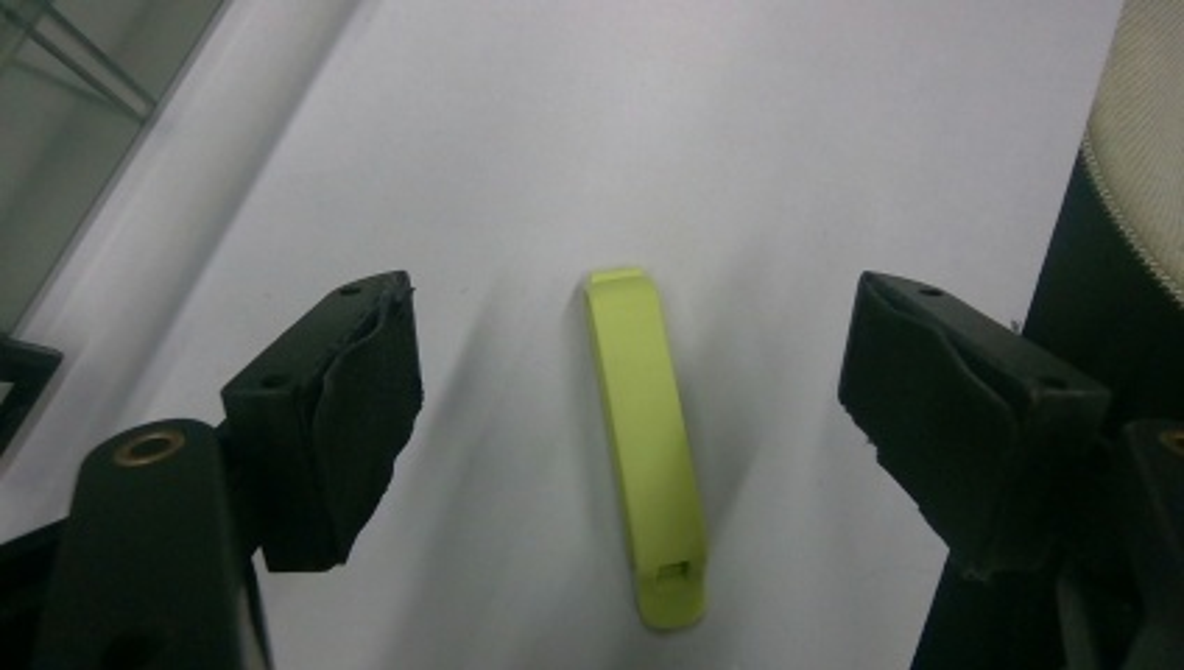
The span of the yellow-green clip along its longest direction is 0.07m.
